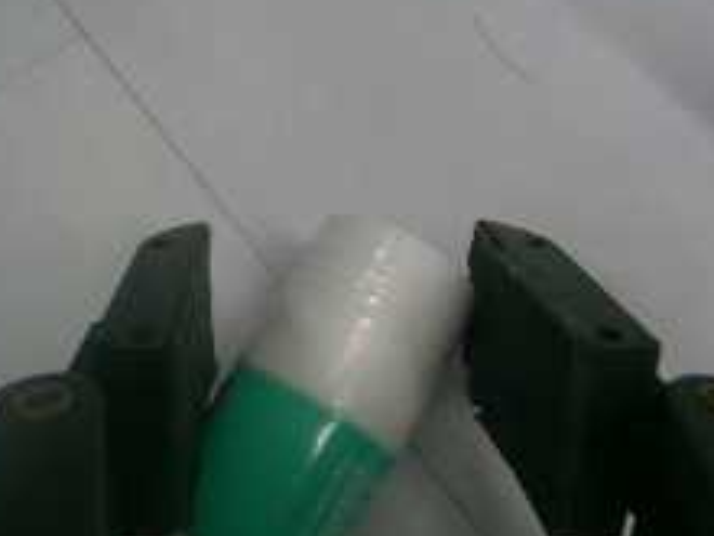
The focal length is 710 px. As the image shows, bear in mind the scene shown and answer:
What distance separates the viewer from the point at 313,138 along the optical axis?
0.123 meters

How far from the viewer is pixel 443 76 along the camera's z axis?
129 millimetres

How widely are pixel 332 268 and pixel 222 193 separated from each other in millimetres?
35

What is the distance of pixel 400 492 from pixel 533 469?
0.030m

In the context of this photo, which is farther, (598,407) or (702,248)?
(702,248)

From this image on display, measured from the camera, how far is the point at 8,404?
0.200 ft

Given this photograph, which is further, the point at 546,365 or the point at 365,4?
the point at 365,4

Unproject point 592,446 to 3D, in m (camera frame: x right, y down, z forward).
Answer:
(0.023, 0.018, 0.073)

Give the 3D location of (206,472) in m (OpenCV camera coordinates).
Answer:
(-0.018, 0.024, 0.083)

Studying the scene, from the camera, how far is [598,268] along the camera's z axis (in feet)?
0.393

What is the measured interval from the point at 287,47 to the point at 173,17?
0.074ft

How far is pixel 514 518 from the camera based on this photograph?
10.7cm

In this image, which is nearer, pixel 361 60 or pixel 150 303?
pixel 150 303

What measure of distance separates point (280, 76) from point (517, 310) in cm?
6.8

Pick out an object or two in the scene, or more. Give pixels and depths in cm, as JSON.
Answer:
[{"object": "green tube", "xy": [306, 449], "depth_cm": 8.3}]

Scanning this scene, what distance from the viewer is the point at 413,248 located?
0.306ft

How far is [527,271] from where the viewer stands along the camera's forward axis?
0.083 metres

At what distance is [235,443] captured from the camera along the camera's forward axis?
8.3cm
